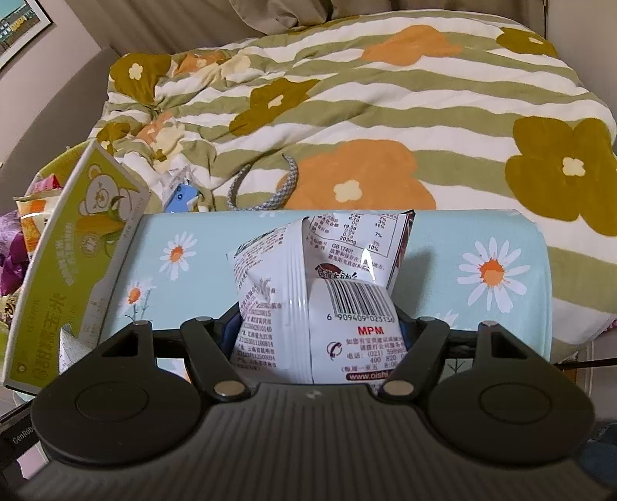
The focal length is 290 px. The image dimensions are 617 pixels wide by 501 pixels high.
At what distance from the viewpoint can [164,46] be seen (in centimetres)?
113.0

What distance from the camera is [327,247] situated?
125 millimetres

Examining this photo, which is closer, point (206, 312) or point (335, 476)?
point (335, 476)

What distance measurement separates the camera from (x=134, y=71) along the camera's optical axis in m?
0.859

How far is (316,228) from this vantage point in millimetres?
127

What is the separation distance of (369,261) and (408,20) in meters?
0.891

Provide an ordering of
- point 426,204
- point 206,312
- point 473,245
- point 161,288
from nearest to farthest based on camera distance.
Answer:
point 473,245
point 206,312
point 161,288
point 426,204

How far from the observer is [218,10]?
0.951 m

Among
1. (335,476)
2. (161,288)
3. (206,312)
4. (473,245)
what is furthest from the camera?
(161,288)

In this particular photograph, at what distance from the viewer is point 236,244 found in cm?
25.0

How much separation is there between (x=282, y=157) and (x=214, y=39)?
42.73 inches

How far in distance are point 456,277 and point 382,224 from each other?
3.43 inches

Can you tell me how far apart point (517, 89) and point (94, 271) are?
2.624 ft

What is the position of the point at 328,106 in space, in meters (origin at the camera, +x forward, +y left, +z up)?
(0.563, -0.032, 0.282)

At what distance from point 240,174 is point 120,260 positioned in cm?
34.2

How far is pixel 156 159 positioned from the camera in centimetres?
74.9

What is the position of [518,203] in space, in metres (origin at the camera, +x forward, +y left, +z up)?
(0.351, -0.311, 0.054)

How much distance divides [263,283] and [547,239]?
408 millimetres

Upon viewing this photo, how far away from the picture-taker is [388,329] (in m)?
0.103

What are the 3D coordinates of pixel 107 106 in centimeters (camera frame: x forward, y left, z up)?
(104.4, 103.1, 66.6)

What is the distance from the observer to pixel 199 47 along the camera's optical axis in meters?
1.155

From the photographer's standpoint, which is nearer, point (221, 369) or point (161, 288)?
point (221, 369)

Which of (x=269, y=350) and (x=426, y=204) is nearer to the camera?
(x=269, y=350)
